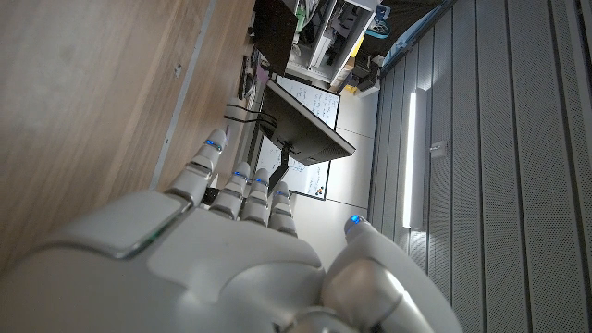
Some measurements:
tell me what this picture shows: it's a sideways view of an office-like room past an open white and grey robot hand, with a monitor and a whiteboard behind it.
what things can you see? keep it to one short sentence a robot hand, a monitor, a whiteboard with writing, a wooden surface, some shelving and a ceiling light.
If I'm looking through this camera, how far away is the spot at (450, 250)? 4.7 feet
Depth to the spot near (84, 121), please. 0.5 feet
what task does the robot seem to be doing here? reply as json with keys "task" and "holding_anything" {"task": "unclear, the hand is just open with nothing in its grip", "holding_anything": false}
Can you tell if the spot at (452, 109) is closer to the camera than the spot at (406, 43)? yep
